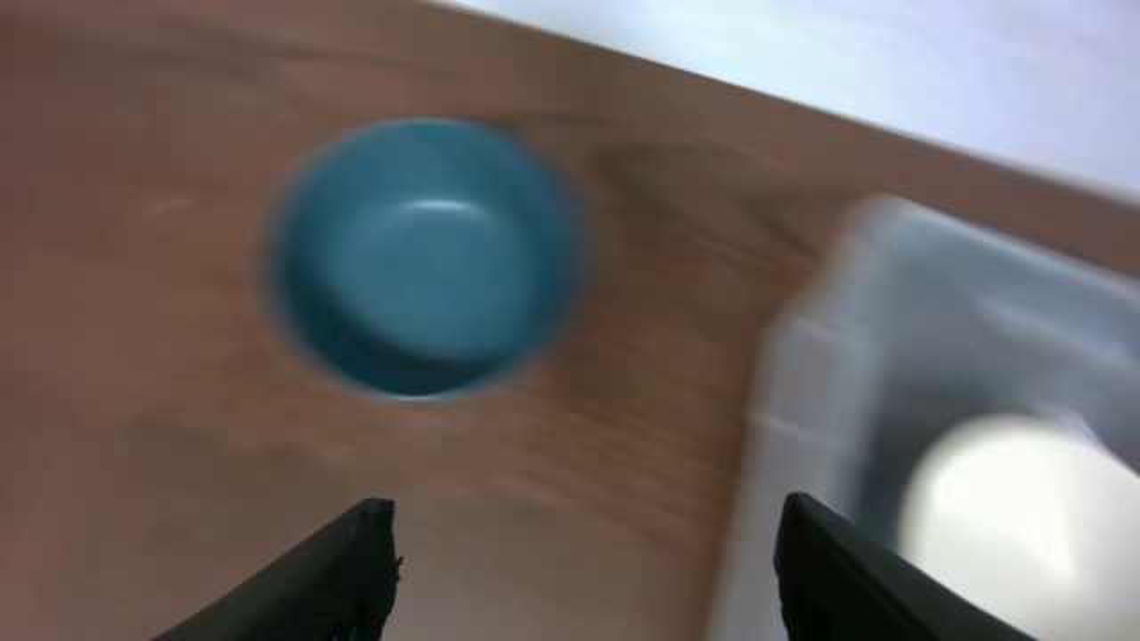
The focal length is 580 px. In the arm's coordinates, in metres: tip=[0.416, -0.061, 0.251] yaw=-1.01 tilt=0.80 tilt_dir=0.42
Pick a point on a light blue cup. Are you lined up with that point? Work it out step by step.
Light blue cup: at (424, 255)
Going straight down, the gripper lands at: (503, 521)
Offset right in the picture ~ -0.059 m
Offset up in the picture ~ 0.165 m
Picture right, in the arm's axes = (cos(yaw), sin(yaw)) = (cos(-1.01), sin(-1.01)) = (0.532, -0.847)
Picture up, in the arm's axes = (-sin(yaw), cos(yaw)) = (0.847, 0.532)
Move = offset right * picture right + offset up * picture up = -0.059 * (0.532, -0.847) + 0.165 * (0.847, 0.532) = (0.108, 0.138) m
Goal = tip + move = (0.416, -0.061) + (0.108, 0.138) = (0.524, 0.077) m
Distance to move = sqrt(0.108**2 + 0.138**2) = 0.175 m
Lined up (within 0.02 m)? 0.175 >= 0.02, so no
